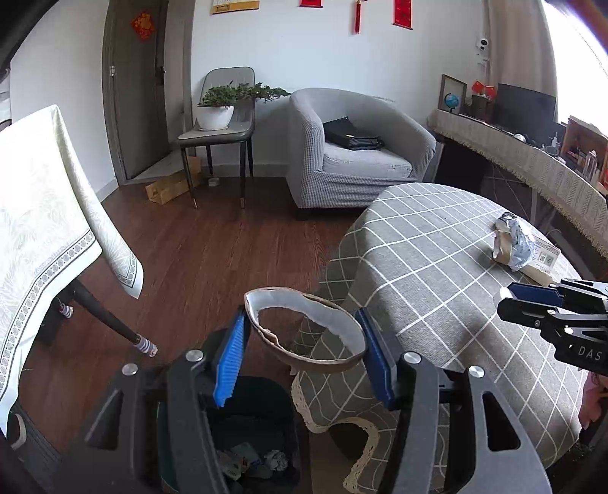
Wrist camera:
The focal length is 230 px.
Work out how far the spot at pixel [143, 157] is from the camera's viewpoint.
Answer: 1801 millimeters
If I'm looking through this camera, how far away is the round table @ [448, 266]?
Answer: 203 millimeters
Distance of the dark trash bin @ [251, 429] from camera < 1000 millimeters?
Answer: yes
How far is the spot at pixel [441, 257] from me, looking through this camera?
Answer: 214 millimeters
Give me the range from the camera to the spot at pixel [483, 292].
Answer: 177 millimeters
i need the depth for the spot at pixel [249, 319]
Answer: 106 millimeters
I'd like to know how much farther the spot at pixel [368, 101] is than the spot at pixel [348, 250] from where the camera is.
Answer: 891 millimeters
